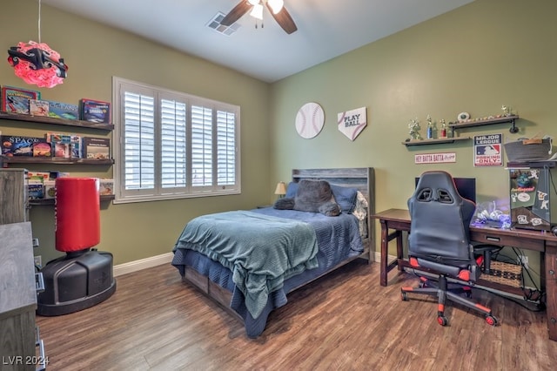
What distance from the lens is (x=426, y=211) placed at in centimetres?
218

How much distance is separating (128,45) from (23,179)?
2.32 m

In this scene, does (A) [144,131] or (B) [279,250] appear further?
(A) [144,131]

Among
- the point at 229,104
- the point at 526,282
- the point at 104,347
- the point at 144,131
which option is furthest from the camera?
the point at 229,104

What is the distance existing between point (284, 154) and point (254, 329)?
3246 mm

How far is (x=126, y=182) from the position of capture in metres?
3.13

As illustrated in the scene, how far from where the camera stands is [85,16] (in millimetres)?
2807

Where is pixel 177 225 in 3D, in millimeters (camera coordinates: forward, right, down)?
(3631, -1457, 574)

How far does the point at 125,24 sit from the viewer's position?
9.77ft

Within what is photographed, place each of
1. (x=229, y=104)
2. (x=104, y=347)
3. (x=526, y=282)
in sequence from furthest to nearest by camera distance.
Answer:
(x=229, y=104) → (x=526, y=282) → (x=104, y=347)

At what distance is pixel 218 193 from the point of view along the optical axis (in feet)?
13.4

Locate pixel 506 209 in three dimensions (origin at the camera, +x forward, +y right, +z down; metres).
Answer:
(2.46, 2.24, 0.24)

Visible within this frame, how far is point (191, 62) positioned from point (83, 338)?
3.50 meters

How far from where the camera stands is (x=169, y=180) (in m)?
3.50

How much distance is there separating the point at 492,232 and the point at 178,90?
395 centimetres

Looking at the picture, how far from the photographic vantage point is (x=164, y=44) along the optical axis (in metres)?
3.42

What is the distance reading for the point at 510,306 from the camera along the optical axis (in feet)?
7.44

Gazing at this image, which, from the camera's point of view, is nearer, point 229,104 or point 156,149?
point 156,149

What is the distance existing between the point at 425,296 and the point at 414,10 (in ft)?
9.97

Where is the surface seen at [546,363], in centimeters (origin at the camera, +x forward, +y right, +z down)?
(160, 171, 113)

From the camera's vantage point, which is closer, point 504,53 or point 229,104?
point 504,53

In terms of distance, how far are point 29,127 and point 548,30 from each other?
16.5ft

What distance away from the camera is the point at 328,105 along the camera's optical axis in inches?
155
